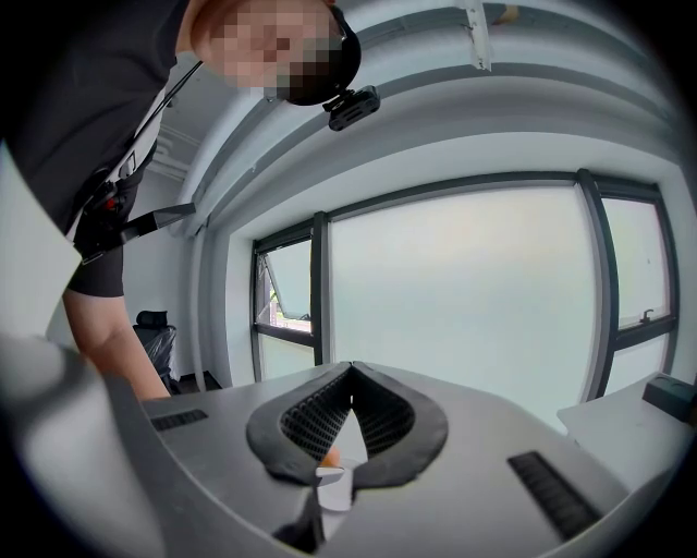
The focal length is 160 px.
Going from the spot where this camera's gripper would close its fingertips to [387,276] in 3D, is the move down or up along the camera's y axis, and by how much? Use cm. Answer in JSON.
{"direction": "up", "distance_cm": 6.9}

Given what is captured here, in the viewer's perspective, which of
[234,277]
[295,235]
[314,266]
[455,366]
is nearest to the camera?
[455,366]

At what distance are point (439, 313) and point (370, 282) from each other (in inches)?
15.99

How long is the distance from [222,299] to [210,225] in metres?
0.882

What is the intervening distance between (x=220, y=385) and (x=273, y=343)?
3.347 ft

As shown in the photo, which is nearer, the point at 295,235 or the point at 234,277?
the point at 295,235

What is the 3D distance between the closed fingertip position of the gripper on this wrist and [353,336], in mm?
930

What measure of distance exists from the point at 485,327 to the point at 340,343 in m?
0.830

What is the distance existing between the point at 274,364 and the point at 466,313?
1566 mm

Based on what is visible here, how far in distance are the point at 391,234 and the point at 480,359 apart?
2.629ft

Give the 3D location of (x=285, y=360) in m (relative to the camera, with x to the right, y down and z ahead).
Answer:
(-0.565, 0.694, 1.276)

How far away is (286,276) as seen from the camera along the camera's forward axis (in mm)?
1463

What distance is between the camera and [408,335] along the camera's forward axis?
0.823 metres

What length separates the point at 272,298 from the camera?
5.266 feet

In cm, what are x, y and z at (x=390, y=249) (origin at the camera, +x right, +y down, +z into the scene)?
(21.6, -16.9, 90.1)

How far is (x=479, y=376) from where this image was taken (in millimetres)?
626

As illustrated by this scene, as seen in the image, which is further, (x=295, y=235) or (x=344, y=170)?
(x=295, y=235)

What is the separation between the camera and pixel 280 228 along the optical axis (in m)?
1.272

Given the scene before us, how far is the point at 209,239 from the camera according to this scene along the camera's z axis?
157.1cm

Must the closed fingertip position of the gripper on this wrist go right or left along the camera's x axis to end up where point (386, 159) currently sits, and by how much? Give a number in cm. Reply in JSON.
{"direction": "right", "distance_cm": 14.8}

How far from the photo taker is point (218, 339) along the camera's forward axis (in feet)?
4.433

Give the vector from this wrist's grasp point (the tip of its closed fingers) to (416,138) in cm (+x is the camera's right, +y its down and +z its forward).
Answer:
(25.9, -60.1, 39.9)

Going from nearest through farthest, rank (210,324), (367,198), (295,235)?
(367,198)
(295,235)
(210,324)

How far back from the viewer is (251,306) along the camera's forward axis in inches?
55.97

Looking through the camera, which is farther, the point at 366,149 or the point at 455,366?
the point at 455,366

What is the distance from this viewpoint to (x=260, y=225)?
1167 mm

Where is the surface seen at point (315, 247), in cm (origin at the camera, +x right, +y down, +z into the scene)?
(-24.1, -20.6, 105.9)
